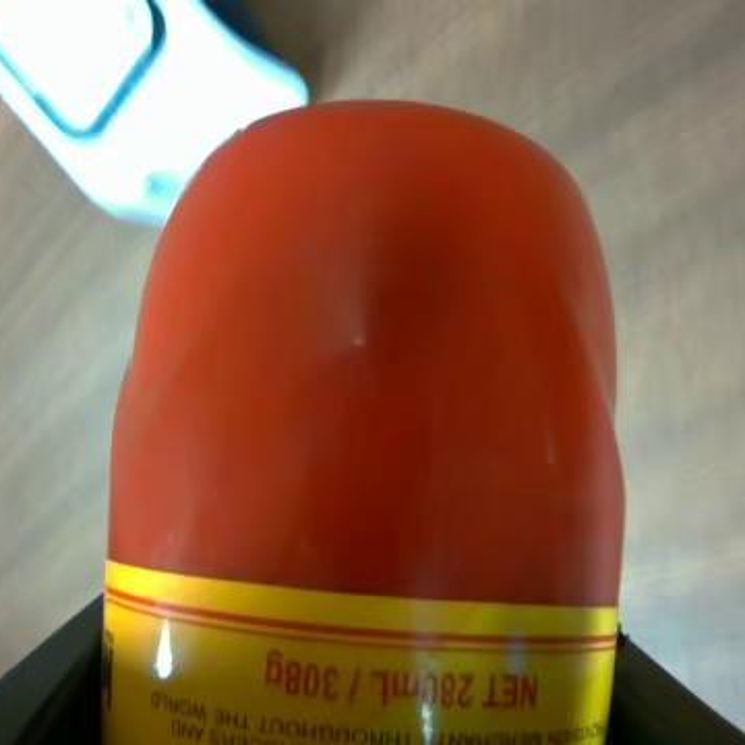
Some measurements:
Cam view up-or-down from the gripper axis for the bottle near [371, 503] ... Up.
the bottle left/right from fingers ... 0.1 inches to the right.
